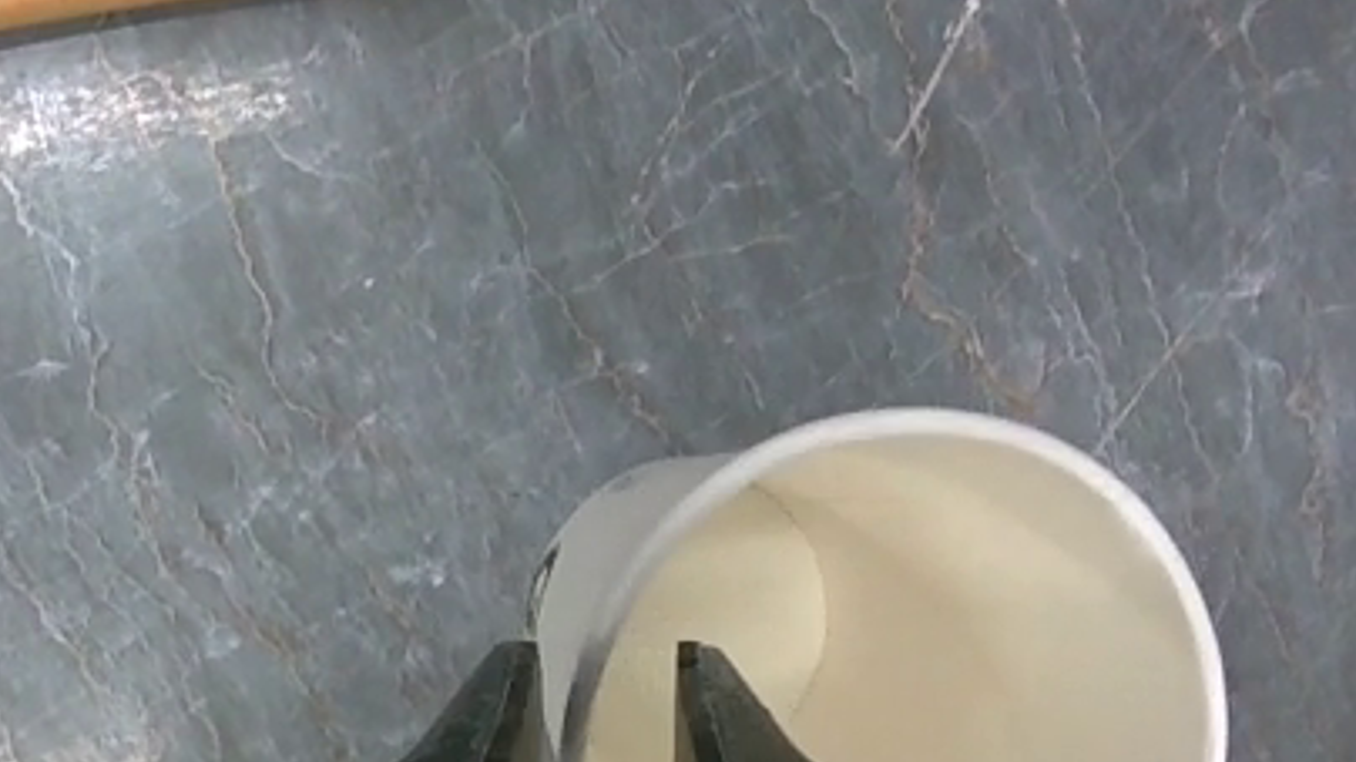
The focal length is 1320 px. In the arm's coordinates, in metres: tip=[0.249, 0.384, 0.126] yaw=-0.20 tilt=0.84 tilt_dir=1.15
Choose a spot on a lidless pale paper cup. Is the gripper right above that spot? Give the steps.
Lidless pale paper cup: pixel (901, 696)
Going straight down, the gripper lands at: (476, 573)
Gap right in the picture: about 0.064 m
Gap up in the picture: about -0.017 m
Picture right, in the arm's axes = (cos(yaw), sin(yaw)) = (cos(-0.20), sin(-0.20)) = (0.980, -0.199)
Picture up, in the arm's axes = (-sin(yaw), cos(yaw)) = (0.199, 0.980)
Move = gap right * picture right + gap up * picture up = 0.064 * (0.980, -0.199) + (-0.017) * (0.199, 0.980) = (0.059, -0.029) m
New position = tip + move = (0.249, 0.384) + (0.059, -0.029) = (0.308, 0.355) m
Length of the move = sqrt(0.059^2 + (-0.029)^2) = 0.066 m
Lined up (within 0.02 m)? 0.066 >= 0.02, so no
